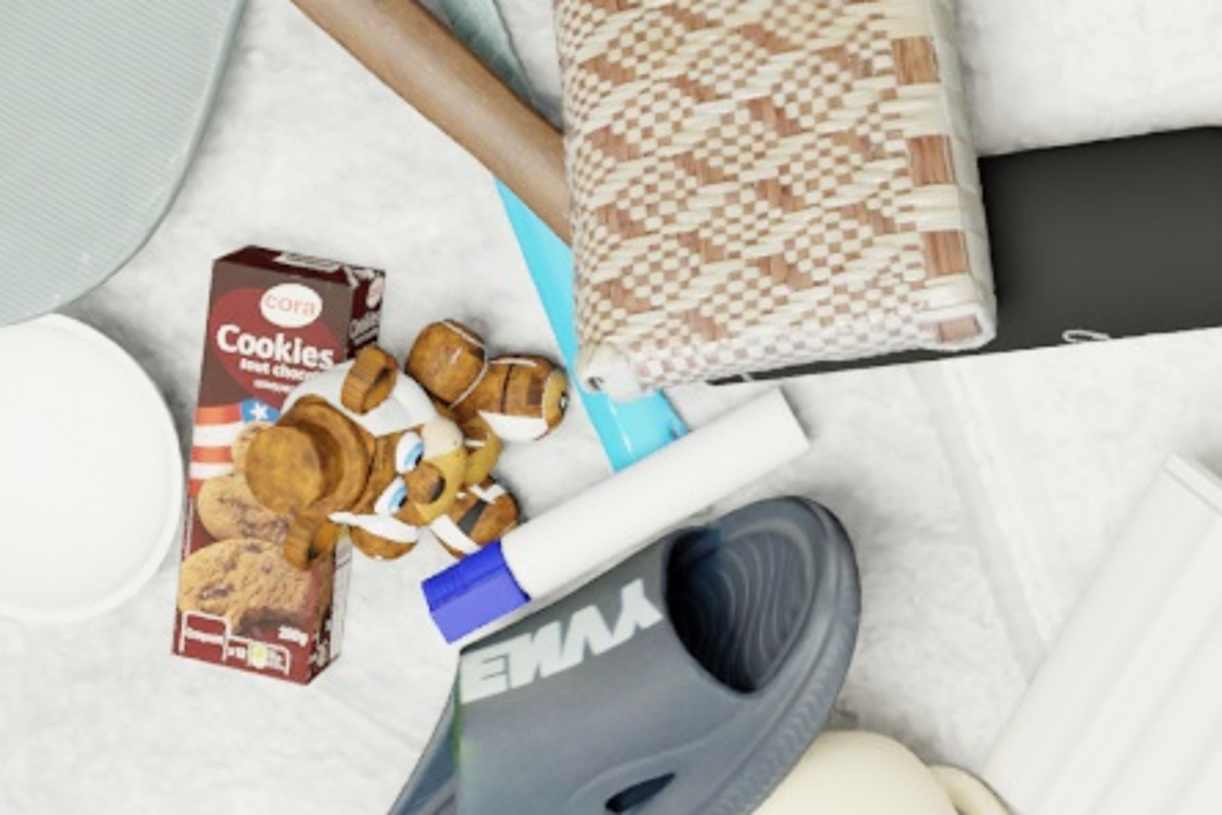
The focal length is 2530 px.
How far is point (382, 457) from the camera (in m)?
0.780
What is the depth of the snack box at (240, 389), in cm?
86.6
